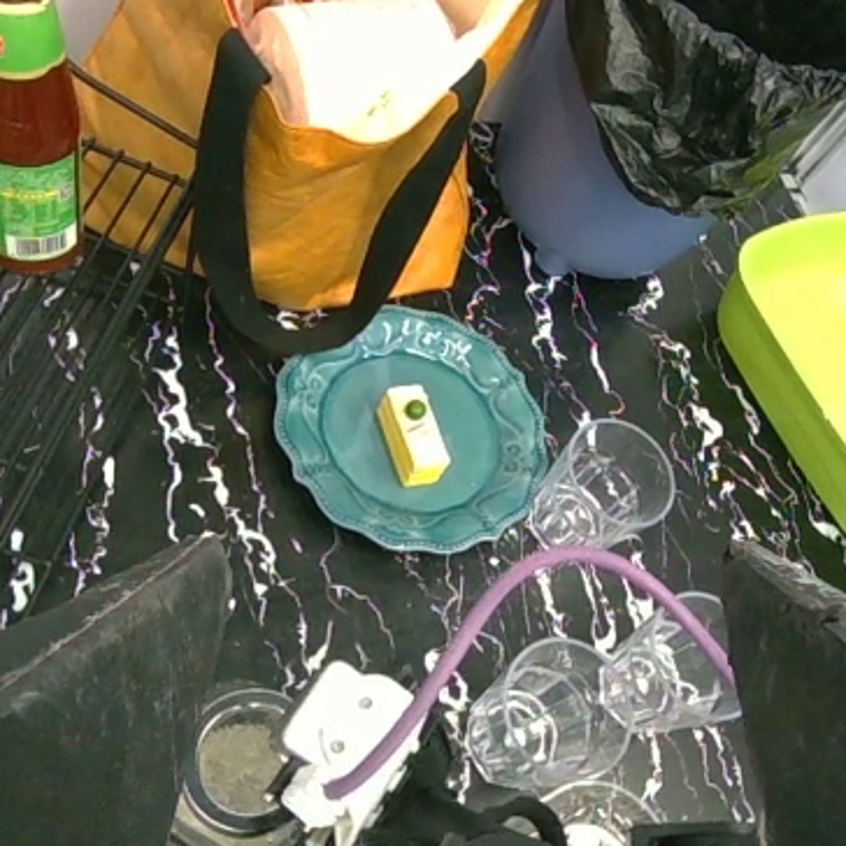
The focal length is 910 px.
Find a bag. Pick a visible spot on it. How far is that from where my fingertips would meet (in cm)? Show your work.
Where the fingertips would meet: at (468, 556), depth ≈ 14.9 cm
Bag: at (314, 219), depth ≈ 58.4 cm
Ahead = object depth - fingertip depth = 58.4 - 14.9 = 43.5 cm
Right of the fingertips ≈ -10.4 cm
Down from the fingertips ≈ -16.1 cm
Total distance = √(ahead² + right² + down²) = √(43.5² + (-10.4)² + (-16.1)²) = 47.5 cm
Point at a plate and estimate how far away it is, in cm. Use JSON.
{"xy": [328, 393], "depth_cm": 66.7}
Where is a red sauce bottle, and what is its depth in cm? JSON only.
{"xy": [15, 82], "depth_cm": 37.8}
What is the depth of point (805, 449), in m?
0.798
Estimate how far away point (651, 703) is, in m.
0.639
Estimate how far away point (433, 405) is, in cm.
69.6
